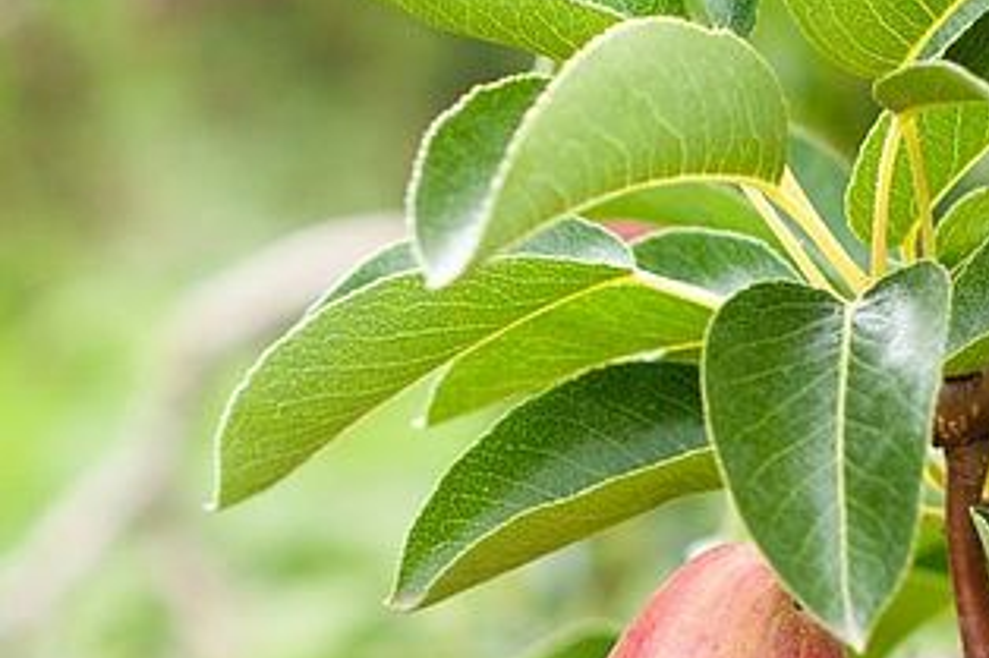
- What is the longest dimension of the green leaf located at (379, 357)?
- 5.9 centimetres
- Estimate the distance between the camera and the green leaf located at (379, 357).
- 53.4 centimetres
